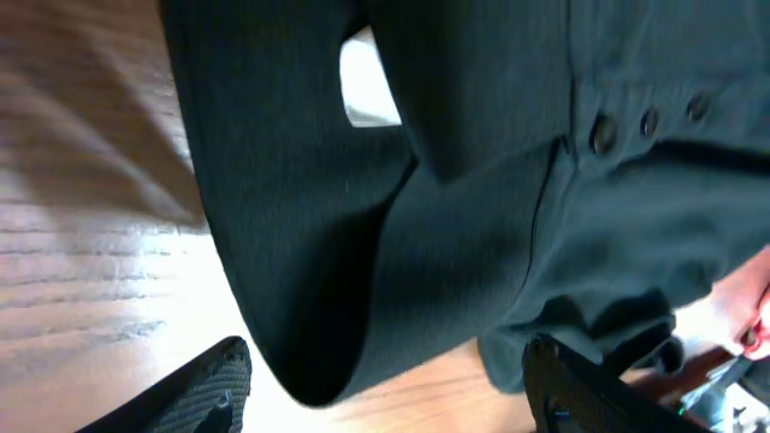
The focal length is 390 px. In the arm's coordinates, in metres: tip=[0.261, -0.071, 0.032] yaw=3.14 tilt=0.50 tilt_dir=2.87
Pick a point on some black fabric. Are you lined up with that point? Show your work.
Black fabric: pixel (483, 181)
Where the gripper would land: (336, 275)
Offset right in the image ~ 0.058 m
Offset up in the image ~ 0.016 m
Image right, in the arm's axes = (cos(yaw), sin(yaw)) = (cos(3.14), sin(3.14)) = (-1.000, 0.002)
Image up, in the arm's axes = (-sin(yaw), cos(yaw)) = (-0.002, -1.000)
Move = offset right * image right + offset up * image up = 0.058 * (-1.000, 0.002) + 0.016 * (-0.002, -1.000) = (-0.058, -0.016) m
Target = tip + move = (0.261, -0.071) + (-0.058, -0.016) = (0.203, -0.087) m
Distance to move = sqrt((-0.058)**2 + (-0.016)**2) = 0.060 m
Lined up (within 0.02 m)? 0.060 >= 0.02, so no
